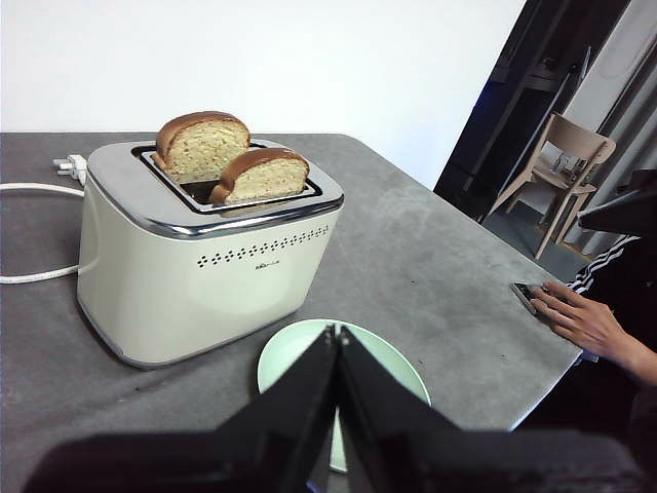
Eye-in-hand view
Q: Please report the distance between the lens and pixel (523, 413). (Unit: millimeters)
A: From the viewpoint of this photo, pixel (523, 413) is 607 mm away.
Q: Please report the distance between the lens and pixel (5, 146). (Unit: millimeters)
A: From the viewpoint of this photo, pixel (5, 146) is 697 mm away.
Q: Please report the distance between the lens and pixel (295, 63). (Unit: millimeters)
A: From the viewpoint of this photo, pixel (295, 63) is 1036 mm away.
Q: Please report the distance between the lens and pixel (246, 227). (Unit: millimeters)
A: From the viewpoint of this photo, pixel (246, 227) is 413 mm away.
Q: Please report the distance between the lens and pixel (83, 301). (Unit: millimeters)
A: From the viewpoint of this photo, pixel (83, 301) is 471 mm away.
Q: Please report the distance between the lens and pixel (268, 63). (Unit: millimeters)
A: From the viewpoint of this photo, pixel (268, 63) is 988 mm away.
